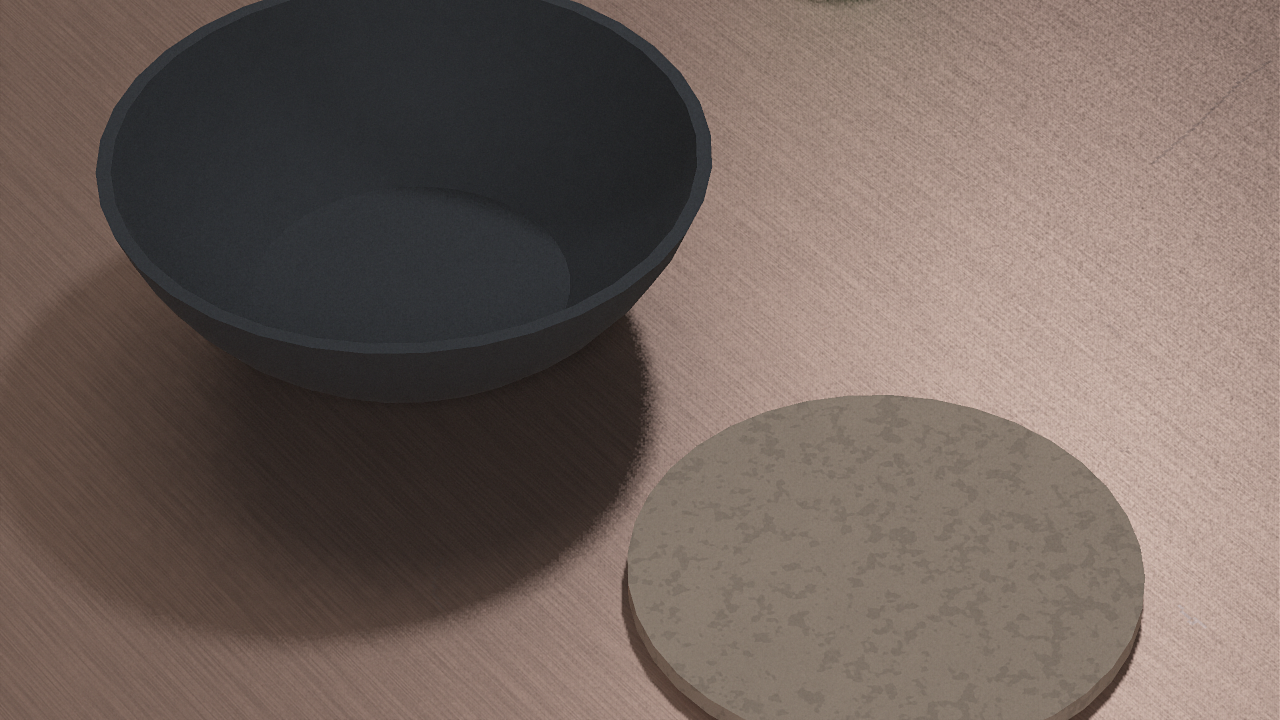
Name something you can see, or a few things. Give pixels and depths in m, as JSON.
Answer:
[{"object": "bowl", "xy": [404, 187], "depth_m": 0.874}]

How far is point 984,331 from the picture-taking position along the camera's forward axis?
2.772ft

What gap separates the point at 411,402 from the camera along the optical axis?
81.4cm

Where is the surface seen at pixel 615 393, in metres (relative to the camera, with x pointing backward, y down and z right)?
(-0.831, 0.007, -0.005)

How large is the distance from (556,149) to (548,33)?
0.024 meters

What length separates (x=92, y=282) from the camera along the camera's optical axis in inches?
33.75

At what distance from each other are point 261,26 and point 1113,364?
0.627ft

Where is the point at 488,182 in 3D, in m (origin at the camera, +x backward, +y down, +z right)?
(-0.872, -0.037, -0.032)

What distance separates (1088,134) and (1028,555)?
0.139 meters

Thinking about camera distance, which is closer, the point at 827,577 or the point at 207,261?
the point at 827,577

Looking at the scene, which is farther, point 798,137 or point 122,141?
point 798,137

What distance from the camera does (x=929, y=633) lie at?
2.535ft

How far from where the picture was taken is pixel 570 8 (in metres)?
0.864

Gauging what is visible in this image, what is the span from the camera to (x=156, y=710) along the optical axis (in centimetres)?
76.3

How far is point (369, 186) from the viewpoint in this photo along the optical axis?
0.873 m

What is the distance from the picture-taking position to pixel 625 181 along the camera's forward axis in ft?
2.800
